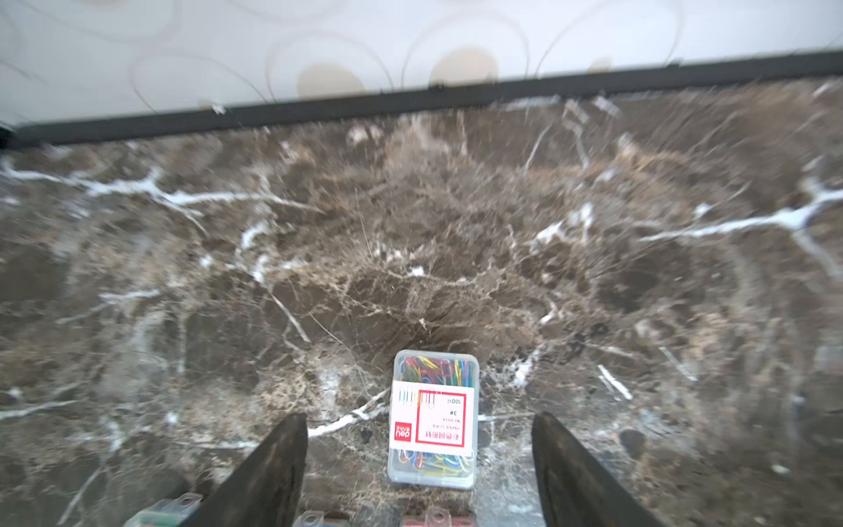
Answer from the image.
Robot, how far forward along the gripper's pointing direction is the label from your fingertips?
54 millimetres
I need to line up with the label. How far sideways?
8 millimetres right
